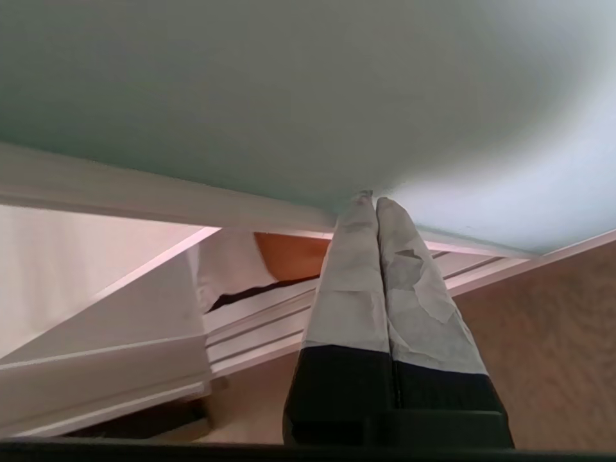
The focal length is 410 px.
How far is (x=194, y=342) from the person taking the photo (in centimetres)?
98.6

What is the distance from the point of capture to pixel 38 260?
1.610 feet

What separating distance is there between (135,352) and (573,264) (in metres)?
0.86

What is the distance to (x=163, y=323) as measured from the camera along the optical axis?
3.091ft

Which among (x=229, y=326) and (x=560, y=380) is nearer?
(x=560, y=380)

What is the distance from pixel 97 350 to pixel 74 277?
0.44m

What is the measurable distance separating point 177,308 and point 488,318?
2.224ft

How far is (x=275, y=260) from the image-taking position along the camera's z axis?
756 mm

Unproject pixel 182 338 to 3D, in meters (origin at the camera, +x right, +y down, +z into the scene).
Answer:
(-0.286, 0.247, 0.968)

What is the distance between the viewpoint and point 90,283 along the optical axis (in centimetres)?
44.8

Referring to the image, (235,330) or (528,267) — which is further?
(235,330)

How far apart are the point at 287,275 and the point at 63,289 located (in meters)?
0.36

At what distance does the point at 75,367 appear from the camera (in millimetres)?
789

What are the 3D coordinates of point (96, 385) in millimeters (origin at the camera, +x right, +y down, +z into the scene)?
(-399, 292, 804)

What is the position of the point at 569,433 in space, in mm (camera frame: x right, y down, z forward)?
(425, 330, 639)

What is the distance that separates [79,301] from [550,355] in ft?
2.28

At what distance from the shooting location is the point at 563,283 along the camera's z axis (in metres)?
0.66

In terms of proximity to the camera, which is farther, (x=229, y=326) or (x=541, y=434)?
(x=229, y=326)

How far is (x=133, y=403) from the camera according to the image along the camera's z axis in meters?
0.90

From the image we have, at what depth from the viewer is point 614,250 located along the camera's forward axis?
0.62m

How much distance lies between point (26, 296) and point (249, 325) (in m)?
0.48
